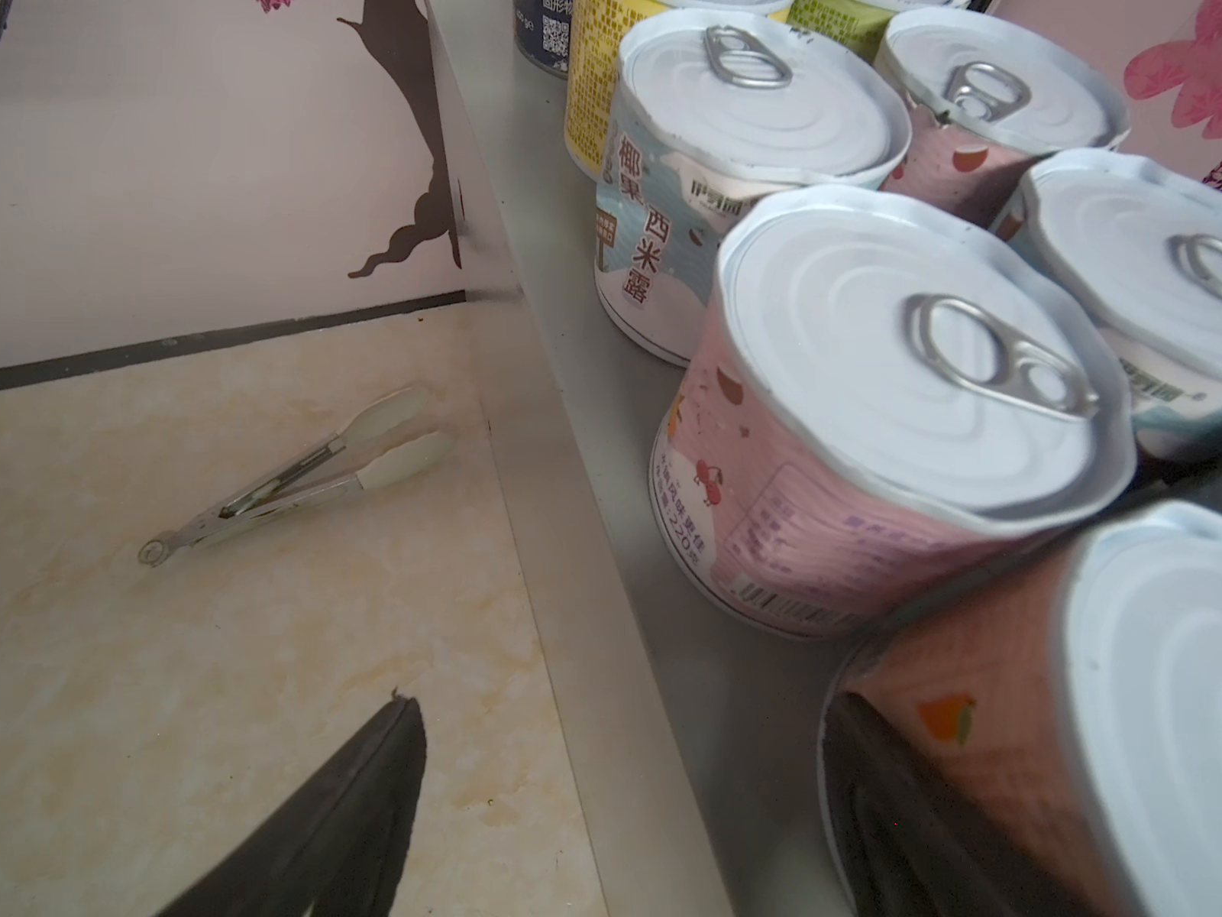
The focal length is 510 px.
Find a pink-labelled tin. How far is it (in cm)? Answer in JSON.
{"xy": [894, 428], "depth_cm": 8.0}
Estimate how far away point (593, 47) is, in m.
0.168
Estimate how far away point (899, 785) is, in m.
0.072
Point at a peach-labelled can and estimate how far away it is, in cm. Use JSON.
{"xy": [1082, 695], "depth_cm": 6.2}
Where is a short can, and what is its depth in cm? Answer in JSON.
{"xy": [751, 109], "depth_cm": 12.4}
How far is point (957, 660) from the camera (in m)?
0.081
